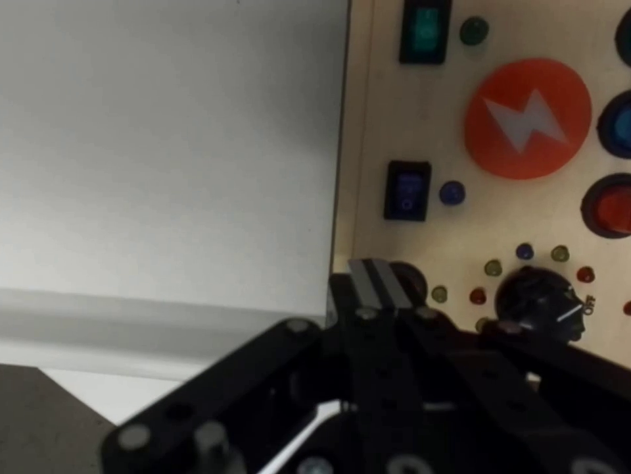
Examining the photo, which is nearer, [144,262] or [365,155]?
[365,155]

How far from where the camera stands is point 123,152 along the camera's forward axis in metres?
0.203

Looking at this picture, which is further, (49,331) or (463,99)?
(49,331)

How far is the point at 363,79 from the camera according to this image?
0.561 ft

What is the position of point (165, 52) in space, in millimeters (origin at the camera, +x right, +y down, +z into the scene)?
(-61, -75, 192)

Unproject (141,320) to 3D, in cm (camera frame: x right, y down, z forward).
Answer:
(-8.2, 4.0, 22.2)

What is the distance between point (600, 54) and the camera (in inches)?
6.55

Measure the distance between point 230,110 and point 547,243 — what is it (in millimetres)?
132

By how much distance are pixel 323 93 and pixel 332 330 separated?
0.105 metres

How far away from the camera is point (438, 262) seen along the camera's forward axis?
0.615 ft

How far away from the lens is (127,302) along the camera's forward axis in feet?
0.733

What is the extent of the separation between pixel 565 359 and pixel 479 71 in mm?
99

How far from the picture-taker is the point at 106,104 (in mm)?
198

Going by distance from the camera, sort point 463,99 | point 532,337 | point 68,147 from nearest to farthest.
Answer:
point 532,337 → point 463,99 → point 68,147

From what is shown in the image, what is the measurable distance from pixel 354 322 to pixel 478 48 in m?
0.104

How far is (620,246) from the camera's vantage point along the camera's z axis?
0.182 meters

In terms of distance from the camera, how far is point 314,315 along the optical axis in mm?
223

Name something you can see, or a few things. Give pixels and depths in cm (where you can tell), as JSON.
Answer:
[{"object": "dark-rimmed round button", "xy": [413, 282]}, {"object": "black knob", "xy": [539, 304], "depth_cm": 17.9}]
